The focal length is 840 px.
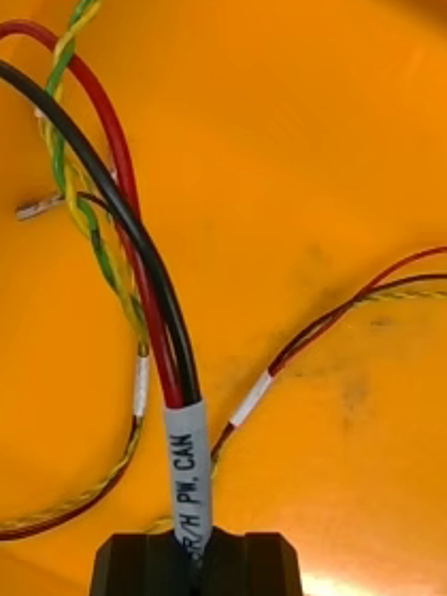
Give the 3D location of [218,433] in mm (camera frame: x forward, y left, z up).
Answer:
(329, 2, -49)

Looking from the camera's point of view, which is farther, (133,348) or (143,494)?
(143,494)

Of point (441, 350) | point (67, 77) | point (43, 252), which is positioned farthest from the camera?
point (441, 350)

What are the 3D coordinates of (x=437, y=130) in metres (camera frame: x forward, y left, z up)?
(0.289, -0.074, 0.058)

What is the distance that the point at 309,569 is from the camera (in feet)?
1.17

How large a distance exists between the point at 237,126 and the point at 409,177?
0.06 metres

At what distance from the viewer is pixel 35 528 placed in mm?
339

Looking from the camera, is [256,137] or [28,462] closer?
[256,137]

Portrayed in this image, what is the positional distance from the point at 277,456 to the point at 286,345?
0.152ft

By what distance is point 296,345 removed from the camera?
1.036 ft

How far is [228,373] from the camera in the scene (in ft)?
1.05

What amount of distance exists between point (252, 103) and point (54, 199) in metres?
0.08

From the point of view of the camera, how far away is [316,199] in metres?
0.30

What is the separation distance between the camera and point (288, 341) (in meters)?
0.32

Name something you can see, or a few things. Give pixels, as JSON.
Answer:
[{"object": "black cable", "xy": [101, 173]}]

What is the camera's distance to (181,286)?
0.31 metres

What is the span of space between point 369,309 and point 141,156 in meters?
0.10

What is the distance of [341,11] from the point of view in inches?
10.70
